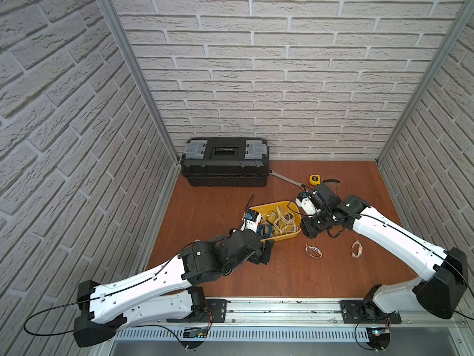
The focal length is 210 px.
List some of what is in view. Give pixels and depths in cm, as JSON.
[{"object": "beige strap watch", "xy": [286, 219], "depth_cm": 95.4}, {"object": "yellow tape measure", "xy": [314, 179], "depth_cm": 111.0}, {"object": "black grey toolbox", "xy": [214, 161], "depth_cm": 97.8}, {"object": "silver combination wrench", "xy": [272, 172], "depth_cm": 116.2}]
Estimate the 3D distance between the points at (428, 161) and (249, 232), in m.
0.838
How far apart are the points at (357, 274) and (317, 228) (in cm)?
33.5
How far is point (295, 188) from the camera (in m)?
1.108
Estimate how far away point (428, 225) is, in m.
0.901
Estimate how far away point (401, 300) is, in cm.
55.1
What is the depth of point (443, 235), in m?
0.825
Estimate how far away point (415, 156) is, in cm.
98.1
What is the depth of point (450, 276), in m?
0.404
